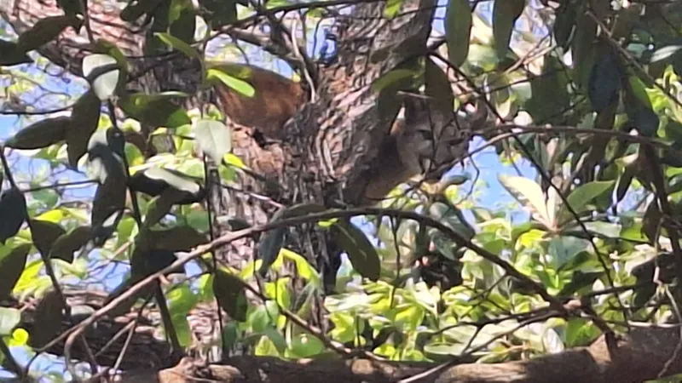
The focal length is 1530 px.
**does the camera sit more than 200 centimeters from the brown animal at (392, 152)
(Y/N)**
Y

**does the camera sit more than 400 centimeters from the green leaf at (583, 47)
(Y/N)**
N

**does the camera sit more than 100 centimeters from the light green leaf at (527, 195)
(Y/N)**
Y

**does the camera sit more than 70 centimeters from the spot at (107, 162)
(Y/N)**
Y

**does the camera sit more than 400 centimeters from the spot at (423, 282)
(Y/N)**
N

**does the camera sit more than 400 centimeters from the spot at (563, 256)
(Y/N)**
N

